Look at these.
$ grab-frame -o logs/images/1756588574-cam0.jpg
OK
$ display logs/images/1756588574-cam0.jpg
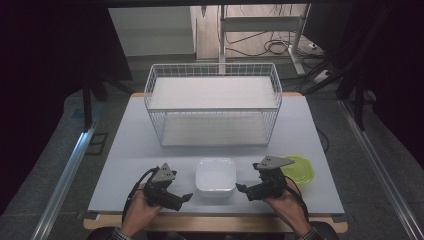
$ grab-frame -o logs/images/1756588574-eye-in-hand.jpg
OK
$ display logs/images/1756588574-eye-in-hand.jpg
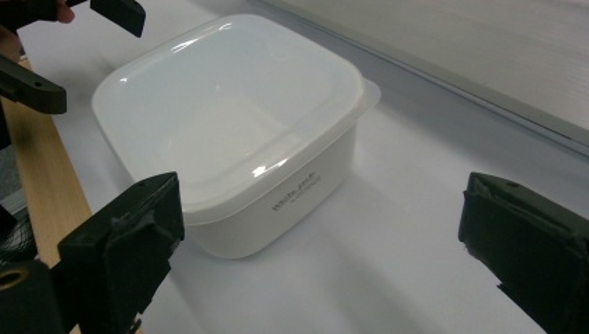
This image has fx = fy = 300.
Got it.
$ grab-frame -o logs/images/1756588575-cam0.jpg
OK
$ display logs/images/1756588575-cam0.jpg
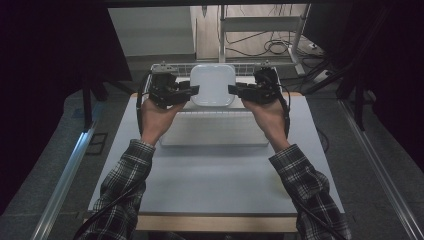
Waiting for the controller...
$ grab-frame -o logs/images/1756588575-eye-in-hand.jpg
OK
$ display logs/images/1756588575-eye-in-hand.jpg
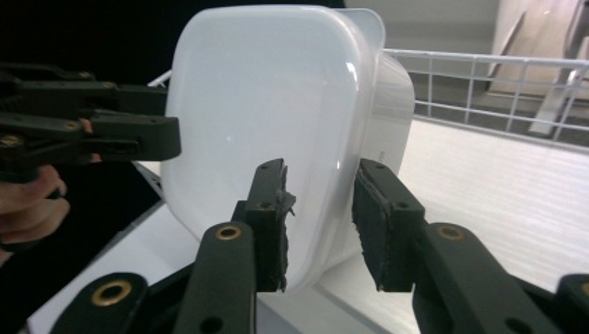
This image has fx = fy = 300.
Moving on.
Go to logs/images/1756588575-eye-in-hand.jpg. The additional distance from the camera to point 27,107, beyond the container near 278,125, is 3.5 cm.
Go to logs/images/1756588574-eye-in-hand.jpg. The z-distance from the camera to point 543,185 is 16.6 cm.
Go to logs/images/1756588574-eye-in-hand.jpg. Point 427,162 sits 18.5 cm from the camera.
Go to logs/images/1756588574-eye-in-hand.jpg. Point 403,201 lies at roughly 17.2 cm from the camera.
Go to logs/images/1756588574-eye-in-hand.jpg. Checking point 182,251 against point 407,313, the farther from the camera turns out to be point 182,251.
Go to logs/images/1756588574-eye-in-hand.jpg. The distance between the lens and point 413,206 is 16.9 cm.
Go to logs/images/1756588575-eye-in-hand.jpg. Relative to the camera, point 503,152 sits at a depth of 18.8 cm.
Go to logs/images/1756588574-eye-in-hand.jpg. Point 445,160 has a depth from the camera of 18.4 cm.
